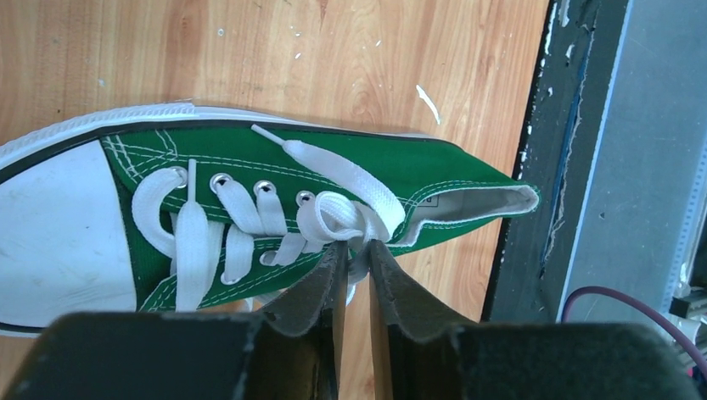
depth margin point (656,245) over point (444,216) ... 33.0 cm
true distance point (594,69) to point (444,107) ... 20.5 cm
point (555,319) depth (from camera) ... 39.7 cm
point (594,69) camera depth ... 35.4 cm
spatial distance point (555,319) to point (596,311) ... 10.5 cm
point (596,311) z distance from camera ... 45.6 cm
